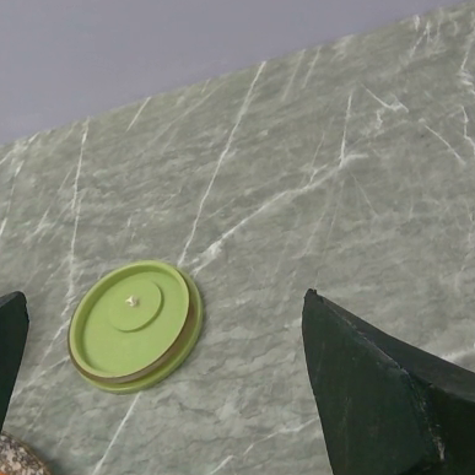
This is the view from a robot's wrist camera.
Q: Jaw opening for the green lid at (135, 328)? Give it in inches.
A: Approximately 4in
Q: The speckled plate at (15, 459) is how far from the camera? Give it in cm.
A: Approximately 34cm
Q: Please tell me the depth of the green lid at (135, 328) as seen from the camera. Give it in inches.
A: Approximately 15in
